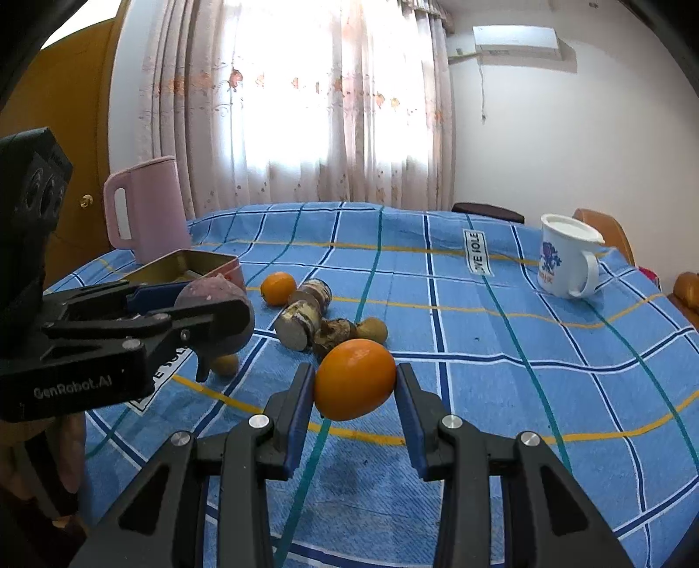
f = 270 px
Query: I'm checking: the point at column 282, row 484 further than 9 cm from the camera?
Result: yes
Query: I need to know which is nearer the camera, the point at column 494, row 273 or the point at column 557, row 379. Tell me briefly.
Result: That's the point at column 557, row 379.
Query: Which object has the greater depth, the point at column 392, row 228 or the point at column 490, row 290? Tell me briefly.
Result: The point at column 392, row 228 is further.
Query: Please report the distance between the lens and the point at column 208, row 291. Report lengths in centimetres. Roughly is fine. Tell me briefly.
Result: The depth is 13 cm.
